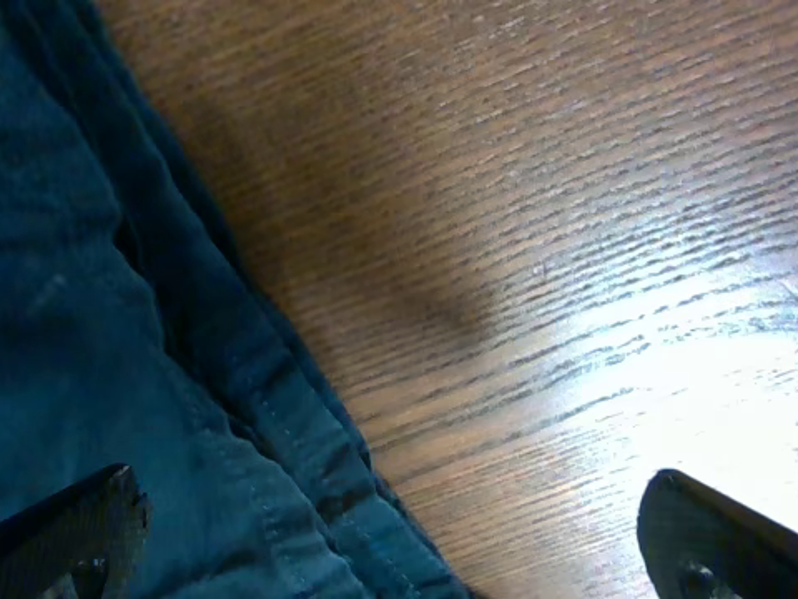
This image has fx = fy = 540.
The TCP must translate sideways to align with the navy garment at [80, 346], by 6.8 cm left.
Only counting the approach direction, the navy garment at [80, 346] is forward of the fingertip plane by 3.0 cm.
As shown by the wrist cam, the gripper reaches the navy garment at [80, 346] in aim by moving up.
